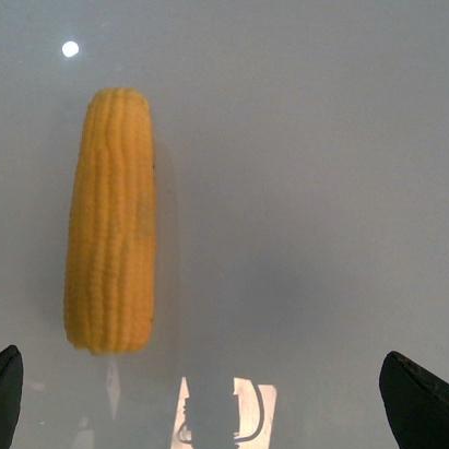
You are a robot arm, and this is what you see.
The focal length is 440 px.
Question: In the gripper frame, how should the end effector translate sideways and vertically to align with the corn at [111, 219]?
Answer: Left by 1.4in, down by 0.9in.

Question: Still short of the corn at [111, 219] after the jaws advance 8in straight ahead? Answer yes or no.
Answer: No.

